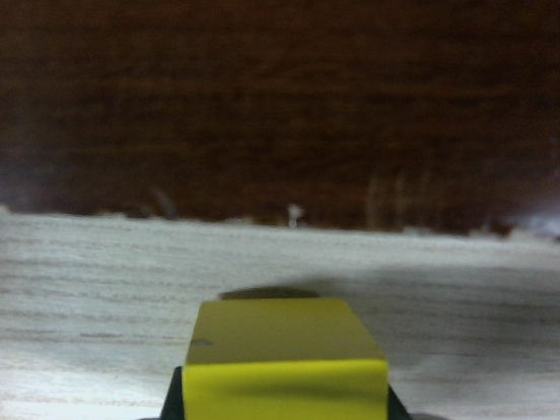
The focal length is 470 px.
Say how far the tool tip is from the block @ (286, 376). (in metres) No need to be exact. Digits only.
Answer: 0.05
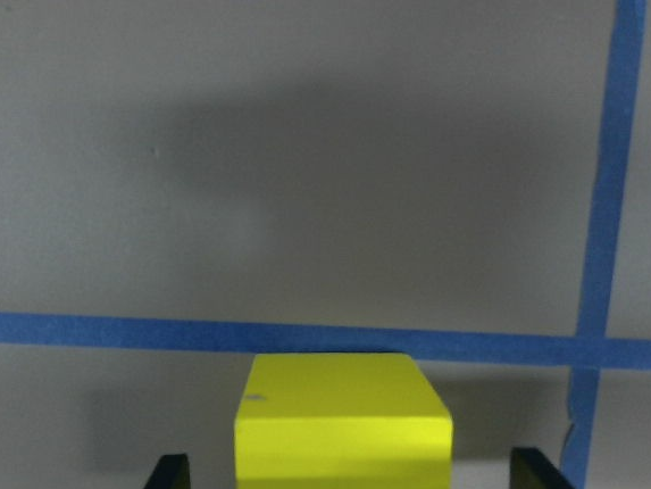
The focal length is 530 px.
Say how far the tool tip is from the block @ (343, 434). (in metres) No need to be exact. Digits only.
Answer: 0.05
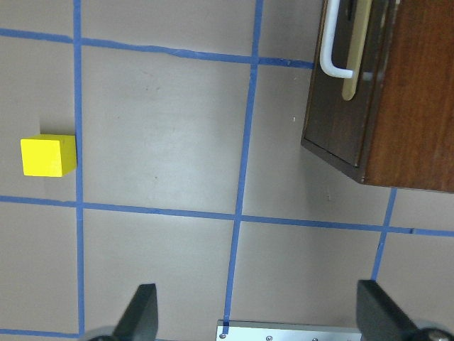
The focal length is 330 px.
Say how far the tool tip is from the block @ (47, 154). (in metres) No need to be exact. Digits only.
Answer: 0.39
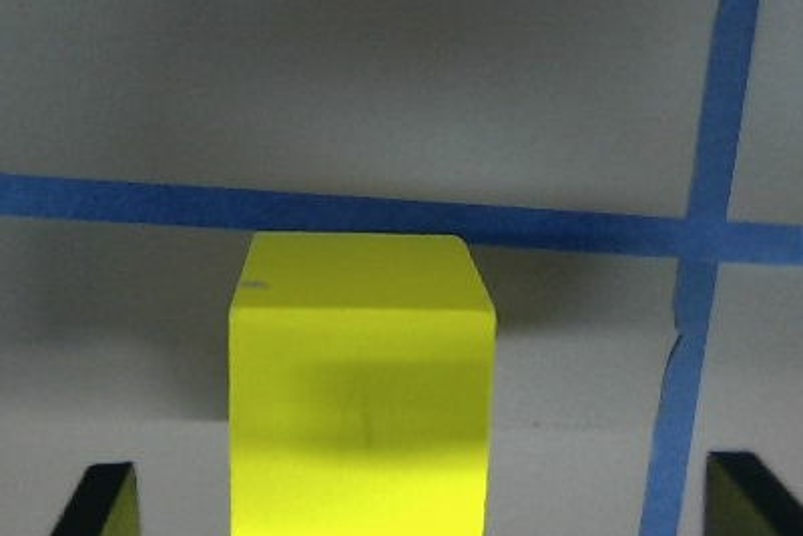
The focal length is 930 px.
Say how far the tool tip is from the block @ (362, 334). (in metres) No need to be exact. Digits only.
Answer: 0.03
